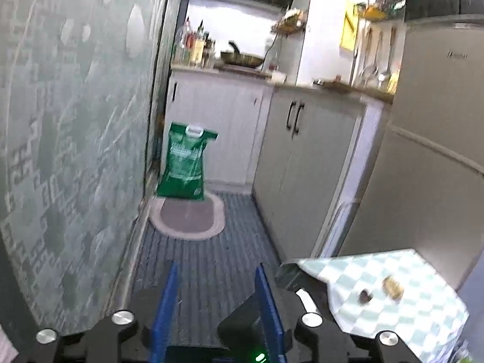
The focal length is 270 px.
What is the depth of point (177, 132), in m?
1.44
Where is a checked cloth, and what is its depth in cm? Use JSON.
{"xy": [424, 304], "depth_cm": 31.3}
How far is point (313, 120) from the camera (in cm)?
91.0
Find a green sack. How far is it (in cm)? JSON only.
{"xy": [186, 161], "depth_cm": 145.3}
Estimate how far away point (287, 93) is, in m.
1.20
